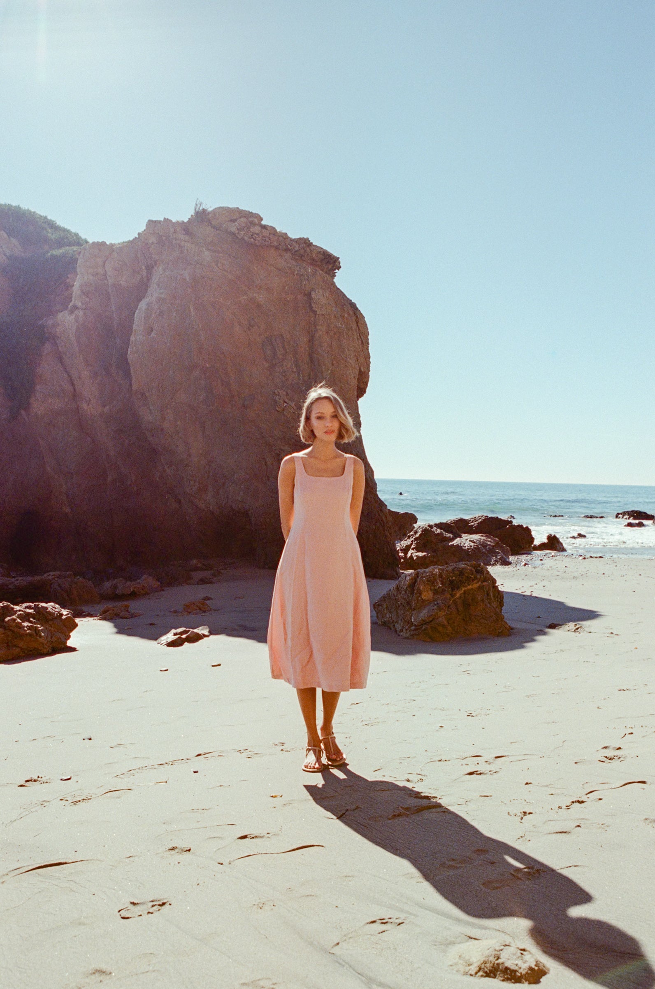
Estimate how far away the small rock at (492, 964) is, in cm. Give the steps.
Edges: (448, 953), (548, 968)
Real size ≈ 24.5 cm
Size in the image = √((548 − 448)² + (968 − 953)²) = 101 px
Focal length ≈ 660 px
Depth = focal length × real size ÷ size in the image = 660 × 24.5 ÷ 101 = 160.1 cm
